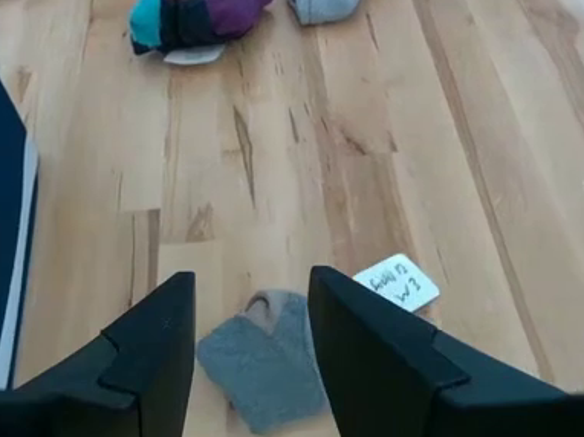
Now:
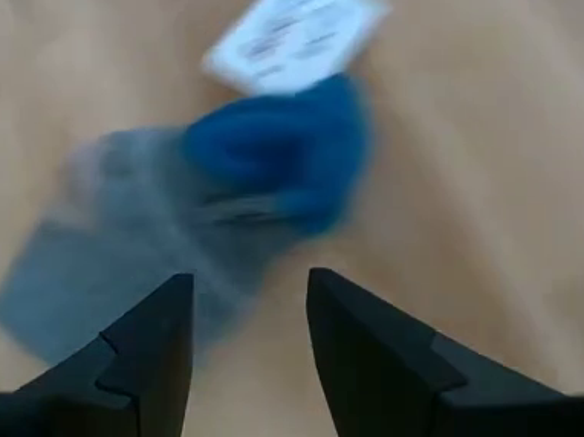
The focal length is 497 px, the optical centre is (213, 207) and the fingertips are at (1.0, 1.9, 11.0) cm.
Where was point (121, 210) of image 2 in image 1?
[290, 331]
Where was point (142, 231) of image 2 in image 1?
[300, 346]
